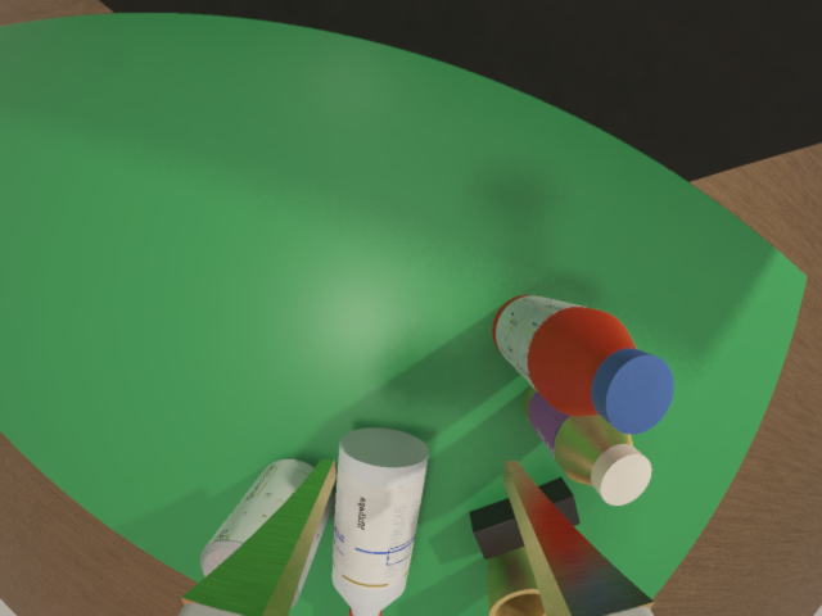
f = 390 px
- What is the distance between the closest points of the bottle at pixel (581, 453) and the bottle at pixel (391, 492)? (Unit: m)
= 0.077
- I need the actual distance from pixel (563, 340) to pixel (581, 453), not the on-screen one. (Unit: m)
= 0.074
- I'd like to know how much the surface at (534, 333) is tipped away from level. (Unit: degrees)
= 90
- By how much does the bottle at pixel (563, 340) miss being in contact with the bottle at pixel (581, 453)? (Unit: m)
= 0.014
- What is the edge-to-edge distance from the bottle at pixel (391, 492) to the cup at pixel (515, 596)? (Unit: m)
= 0.069
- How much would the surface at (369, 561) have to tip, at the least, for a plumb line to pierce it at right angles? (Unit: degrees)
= 0
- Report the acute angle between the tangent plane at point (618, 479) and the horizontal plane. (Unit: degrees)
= 0
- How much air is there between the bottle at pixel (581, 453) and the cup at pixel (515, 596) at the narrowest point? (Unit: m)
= 0.110
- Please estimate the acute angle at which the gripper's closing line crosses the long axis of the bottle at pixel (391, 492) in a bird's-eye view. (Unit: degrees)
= 83
